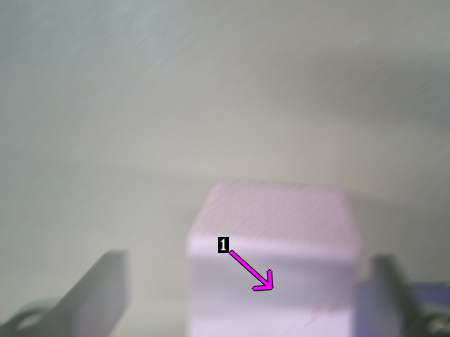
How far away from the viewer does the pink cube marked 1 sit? roughly 5.7 in
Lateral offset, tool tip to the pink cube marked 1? 0.3 in right
